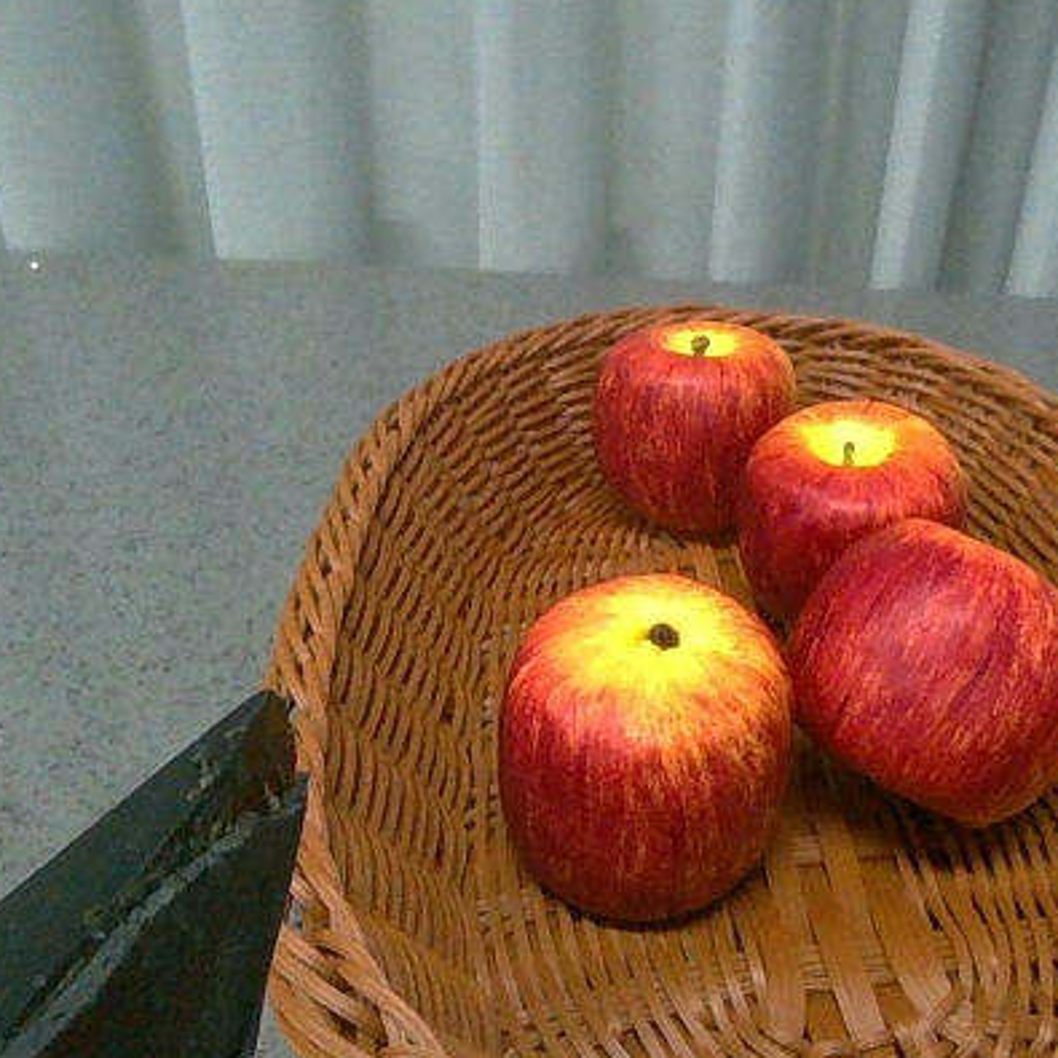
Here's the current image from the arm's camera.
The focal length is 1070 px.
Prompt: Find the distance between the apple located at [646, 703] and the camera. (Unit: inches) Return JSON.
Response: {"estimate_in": 8.7}

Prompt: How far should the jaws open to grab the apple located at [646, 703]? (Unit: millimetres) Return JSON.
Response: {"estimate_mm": 63}

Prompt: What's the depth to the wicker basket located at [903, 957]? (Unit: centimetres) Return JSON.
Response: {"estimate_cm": 23.6}

